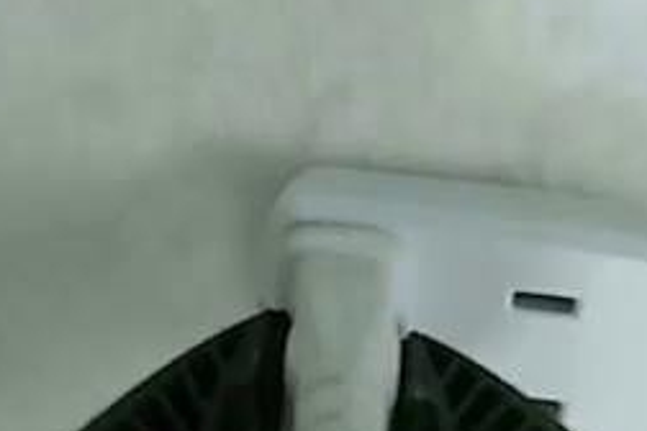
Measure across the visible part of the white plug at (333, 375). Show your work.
Actual size ≈ 1.2 cm
Edges: (286, 375), (399, 375)
Apparent size = 399 − 286 = 113 px
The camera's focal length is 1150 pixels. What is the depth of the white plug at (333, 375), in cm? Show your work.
Distance from the camera = focal length × actual size / apparent size = 1150 × 1.2 / 113 = 12.2 cm
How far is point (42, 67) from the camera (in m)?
0.135
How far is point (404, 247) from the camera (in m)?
0.137
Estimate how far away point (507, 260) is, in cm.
13.7
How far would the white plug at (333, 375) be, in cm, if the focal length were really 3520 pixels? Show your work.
Distance from the camera = focal length × actual size / apparent size = 3520 × 1.2 / 113 = 37.4 cm
